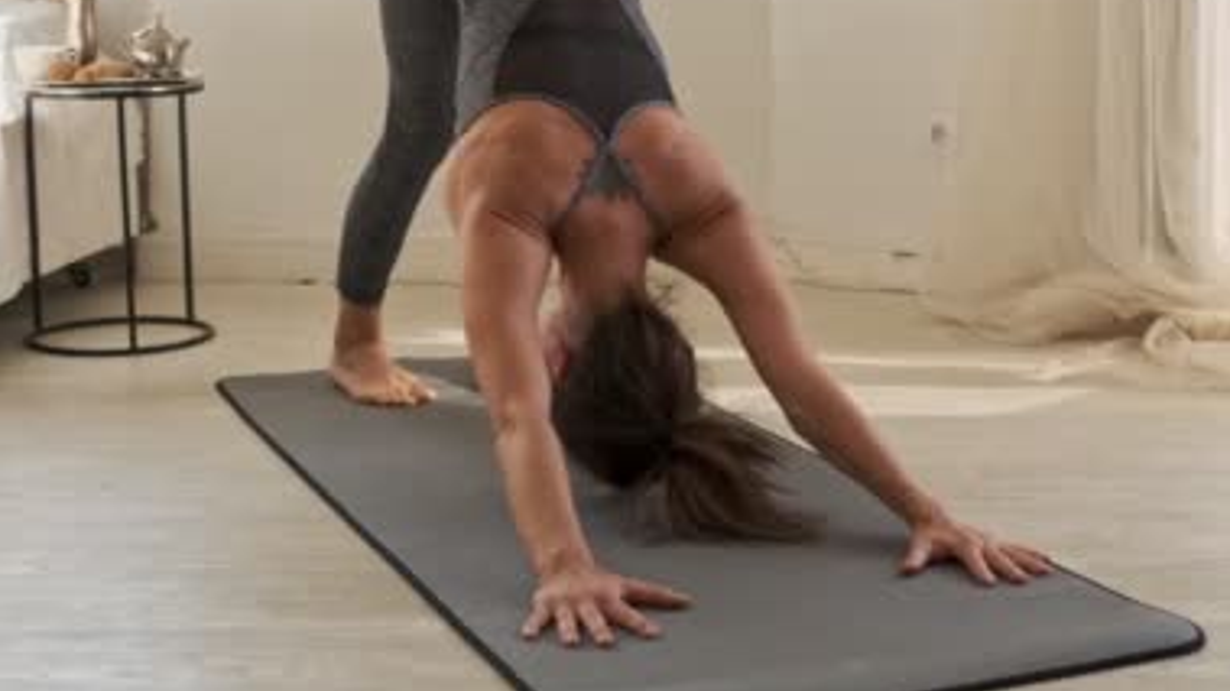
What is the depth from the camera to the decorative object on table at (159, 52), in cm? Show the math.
Opposite edges: (128, 45), (191, 45)
Actual size across the line of sight ≈ 12.7 cm
Size in pixels = 191 - 128 = 63 px
Focal length ≈ 2020 px
Distance = focal length · actual size / size in pixels = 2020 · 12.7 / 63 = 407.2 cm
